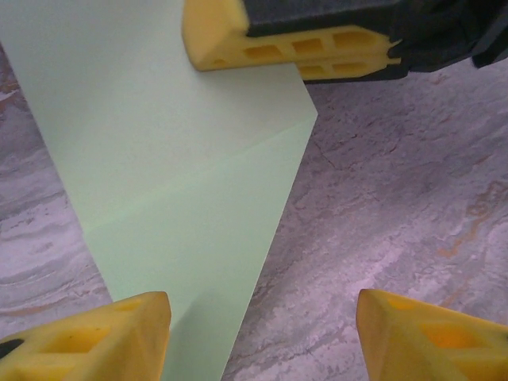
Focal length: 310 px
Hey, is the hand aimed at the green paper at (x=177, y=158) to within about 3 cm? no
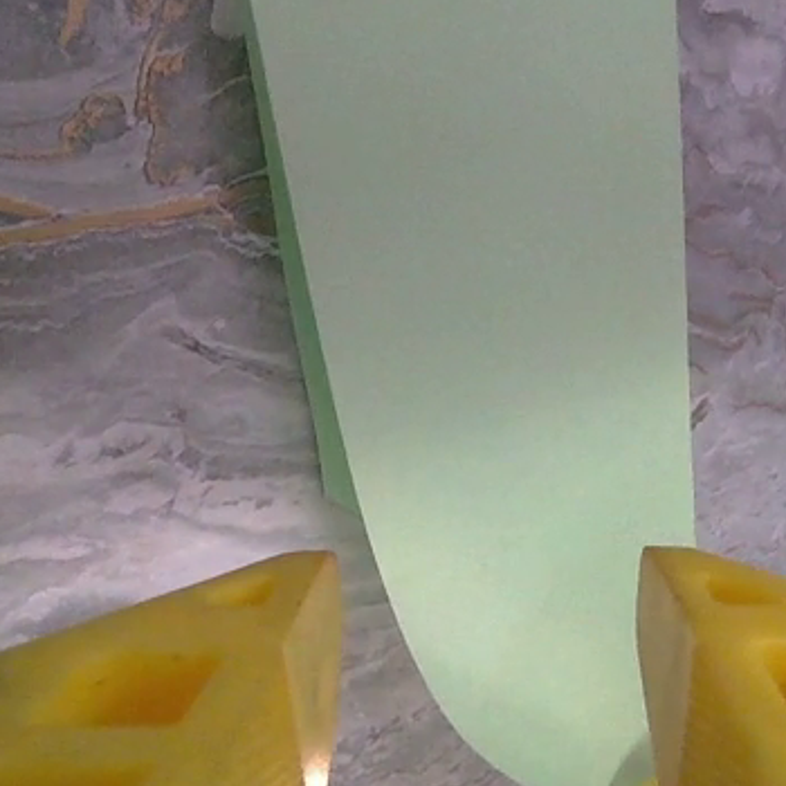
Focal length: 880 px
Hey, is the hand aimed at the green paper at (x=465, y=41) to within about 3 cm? no
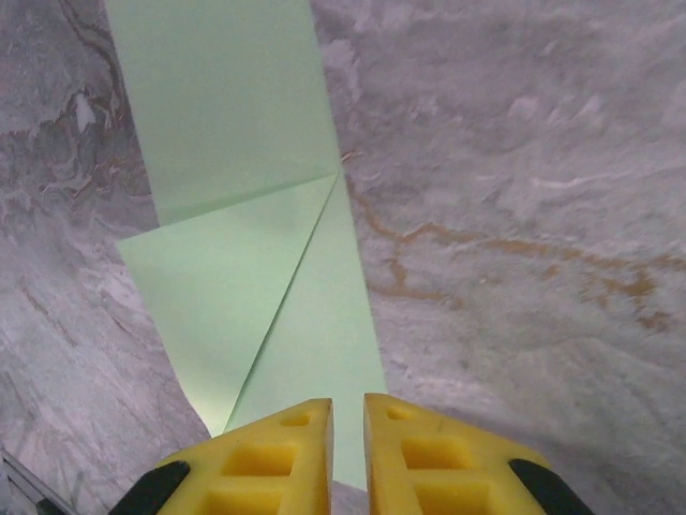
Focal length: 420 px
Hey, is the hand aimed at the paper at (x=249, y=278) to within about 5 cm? yes
